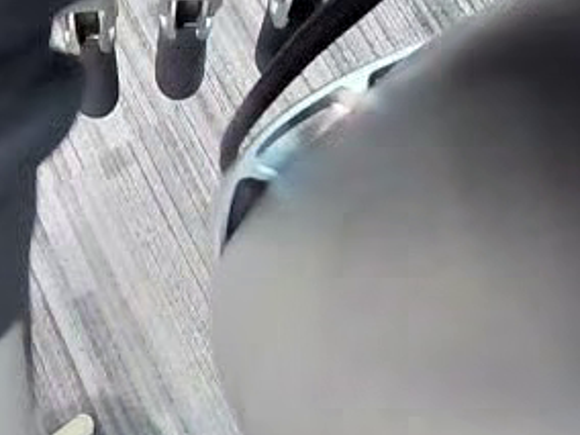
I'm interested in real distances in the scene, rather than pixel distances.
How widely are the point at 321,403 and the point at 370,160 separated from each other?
0.041 meters

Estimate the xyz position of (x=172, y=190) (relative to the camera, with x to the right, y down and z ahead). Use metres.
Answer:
(-0.120, -0.026, 0.635)

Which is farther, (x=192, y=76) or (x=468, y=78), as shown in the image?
(x=192, y=76)

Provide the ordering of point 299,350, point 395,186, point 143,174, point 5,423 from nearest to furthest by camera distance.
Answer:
point 5,423
point 395,186
point 299,350
point 143,174

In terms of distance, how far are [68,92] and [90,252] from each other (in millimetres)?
625

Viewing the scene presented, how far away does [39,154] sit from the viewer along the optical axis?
0.200 feet

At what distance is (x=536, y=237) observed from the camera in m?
0.075

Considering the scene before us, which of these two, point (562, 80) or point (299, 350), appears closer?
point (562, 80)

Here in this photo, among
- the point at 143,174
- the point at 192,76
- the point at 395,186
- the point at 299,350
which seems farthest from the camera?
the point at 143,174

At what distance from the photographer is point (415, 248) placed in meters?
0.087

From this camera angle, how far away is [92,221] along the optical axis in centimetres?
65.0

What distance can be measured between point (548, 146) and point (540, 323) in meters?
0.019

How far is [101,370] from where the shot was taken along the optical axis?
26.19 inches

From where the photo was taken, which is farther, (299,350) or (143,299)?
(143,299)

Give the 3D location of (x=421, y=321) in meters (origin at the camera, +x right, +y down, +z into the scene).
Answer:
(0.015, 0.012, 0.084)

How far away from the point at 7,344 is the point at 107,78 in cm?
9.7

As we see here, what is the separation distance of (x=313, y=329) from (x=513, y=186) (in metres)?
0.071

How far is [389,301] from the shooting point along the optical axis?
88 mm

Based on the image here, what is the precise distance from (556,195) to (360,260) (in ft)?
0.097

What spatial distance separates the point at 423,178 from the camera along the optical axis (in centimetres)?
8.8

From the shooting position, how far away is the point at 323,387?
3.74 inches

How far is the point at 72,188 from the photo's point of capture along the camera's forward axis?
2.131 ft

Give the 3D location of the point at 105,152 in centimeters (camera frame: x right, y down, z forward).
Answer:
(-19.7, -6.8, 64.1)
